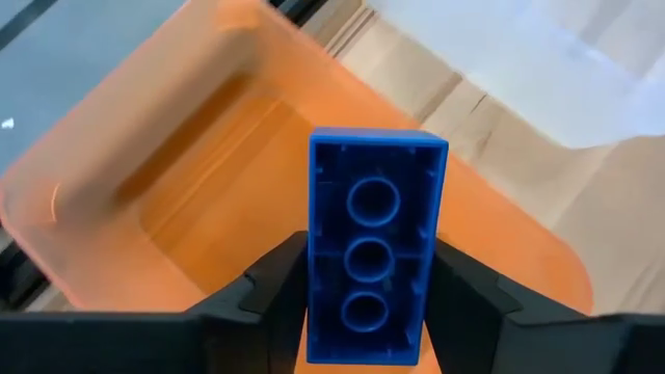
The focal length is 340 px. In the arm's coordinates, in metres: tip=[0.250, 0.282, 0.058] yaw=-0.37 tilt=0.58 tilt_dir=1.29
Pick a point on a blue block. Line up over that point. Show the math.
Blue block: pixel (375, 244)
Where the gripper would land: (366, 248)
Offset right in the image ≈ 0.002 m
Offset up in the image ≈ 0.000 m
Image right, in the arm's axes = (cos(yaw), sin(yaw)) = (cos(-0.37), sin(-0.37)) = (0.932, -0.362)
Image up, in the arm's axes = (-sin(yaw), cos(yaw)) = (0.362, 0.932)
Move = offset right × image right + offset up × image up = 0.002 × (0.932, -0.362) + 0.000 × (0.362, 0.932) = (0.002, -0.001) m
Goal = tip + move = (0.250, 0.282) + (0.002, -0.001) = (0.252, 0.281) m
Distance to move = √(0.002² + (-0.001)²) = 0.002 m
Lined up before moving (within 0.02 m)? 0.002 < 0.02, so yes
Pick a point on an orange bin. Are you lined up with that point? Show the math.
Orange bin: pixel (166, 178)
Where the gripper would land: (366, 248)
Offset right in the image ≈ -0.108 m
Offset up in the image ≈ 0.043 m
Image right, in the arm's axes = (cos(yaw), sin(yaw)) = (cos(-0.37), sin(-0.37)) = (0.932, -0.362)
Image up, in the arm's axes = (-sin(yaw), cos(yaw)) = (0.362, 0.932)
Move = offset right × image right + offset up × image up = -0.108 × (0.932, -0.362) + 0.043 × (0.362, 0.932) = (-0.085, 0.079) m
Goal = tip + move = (0.250, 0.282) + (-0.085, 0.079) = (0.165, 0.361) m
Distance to move = √((-0.085)² + 0.079²) = 0.116 m
Lined up (within 0.02 m)? 0.116 ≥ 0.02, so no
